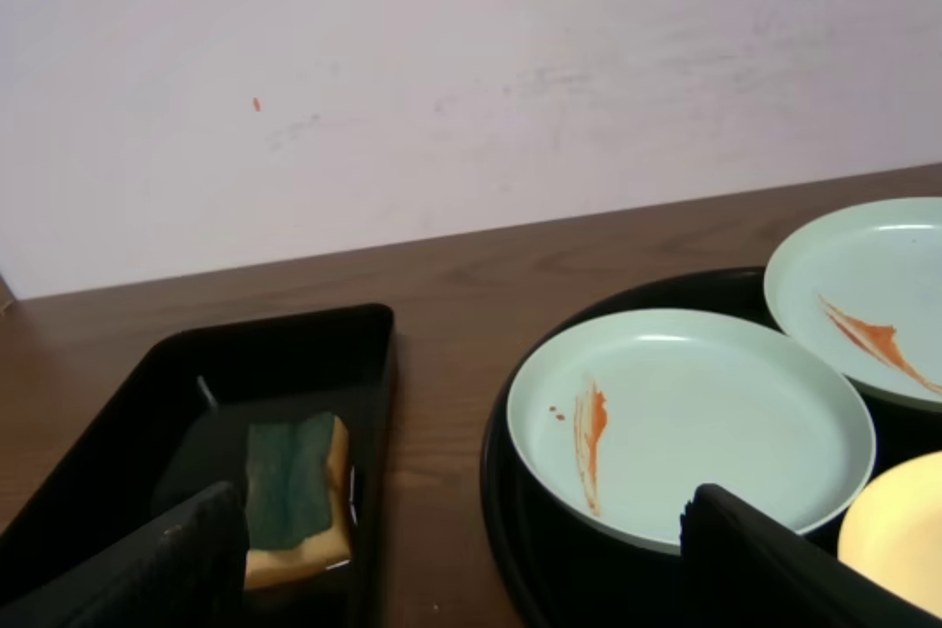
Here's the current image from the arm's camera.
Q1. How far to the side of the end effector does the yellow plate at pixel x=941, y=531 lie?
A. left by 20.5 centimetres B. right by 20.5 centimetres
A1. B.

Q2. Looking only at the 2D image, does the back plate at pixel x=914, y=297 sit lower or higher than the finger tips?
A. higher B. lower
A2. A.

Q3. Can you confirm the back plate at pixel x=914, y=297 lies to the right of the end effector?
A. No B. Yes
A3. B.

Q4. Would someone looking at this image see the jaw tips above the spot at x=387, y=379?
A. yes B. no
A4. B.

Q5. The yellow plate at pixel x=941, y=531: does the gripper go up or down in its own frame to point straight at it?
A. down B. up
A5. A.

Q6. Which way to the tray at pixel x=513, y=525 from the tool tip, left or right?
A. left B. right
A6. B.

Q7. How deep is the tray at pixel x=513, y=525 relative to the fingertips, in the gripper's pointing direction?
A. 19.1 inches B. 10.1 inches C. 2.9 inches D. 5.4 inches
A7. D.

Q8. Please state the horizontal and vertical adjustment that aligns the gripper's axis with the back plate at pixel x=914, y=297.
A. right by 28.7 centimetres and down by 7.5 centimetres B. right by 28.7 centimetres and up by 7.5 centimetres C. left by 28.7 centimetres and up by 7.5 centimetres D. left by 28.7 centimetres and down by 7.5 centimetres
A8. A.

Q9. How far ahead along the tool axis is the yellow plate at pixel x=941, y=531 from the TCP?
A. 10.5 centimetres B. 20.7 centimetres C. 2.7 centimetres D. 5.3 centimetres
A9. A.

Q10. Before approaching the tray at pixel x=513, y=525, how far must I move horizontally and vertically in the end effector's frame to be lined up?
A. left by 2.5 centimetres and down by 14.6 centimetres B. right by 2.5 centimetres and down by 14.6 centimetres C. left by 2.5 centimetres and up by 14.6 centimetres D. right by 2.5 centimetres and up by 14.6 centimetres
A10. B.

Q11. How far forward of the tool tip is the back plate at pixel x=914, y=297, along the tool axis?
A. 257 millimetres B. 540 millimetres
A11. A.

